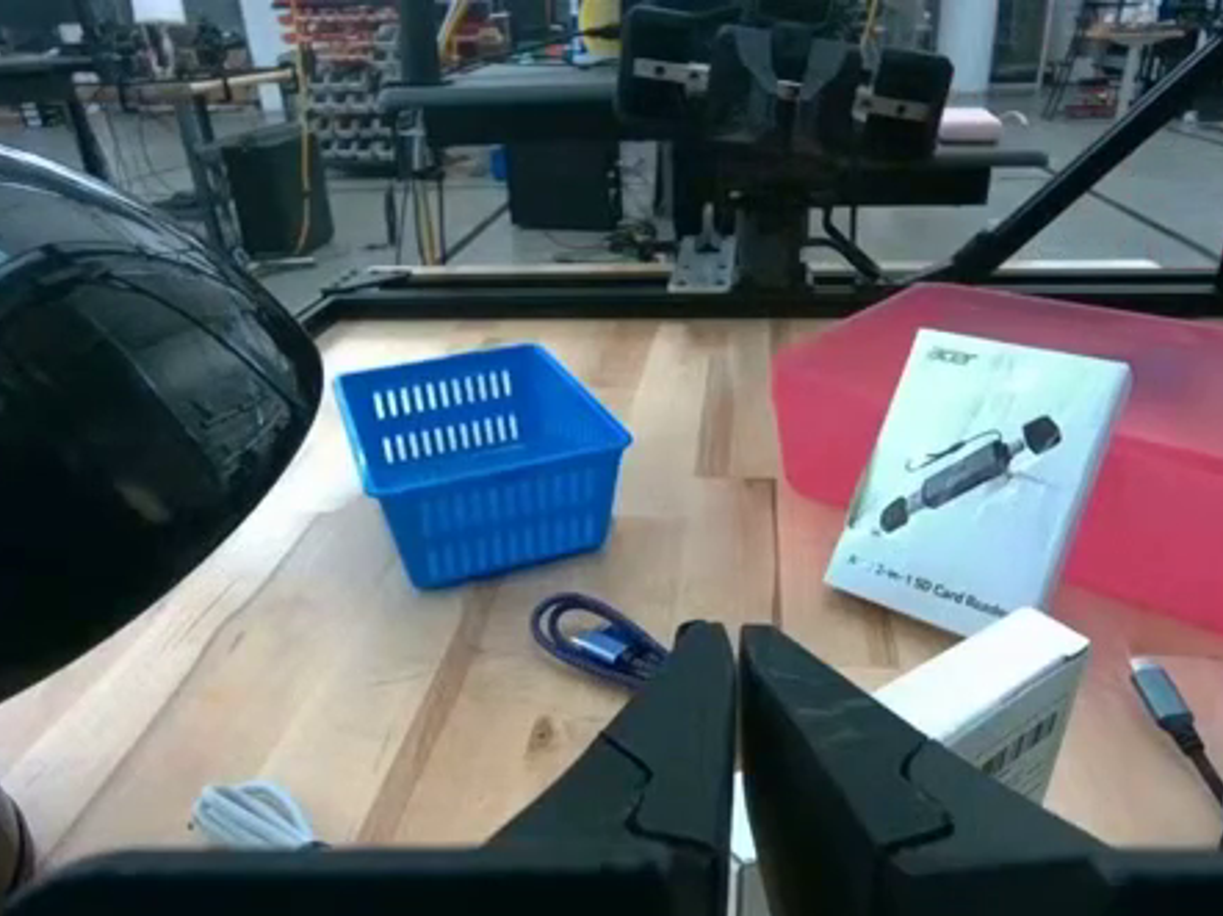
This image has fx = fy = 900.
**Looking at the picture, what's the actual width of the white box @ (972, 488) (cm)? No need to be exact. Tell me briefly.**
9 centimeters, roughly.

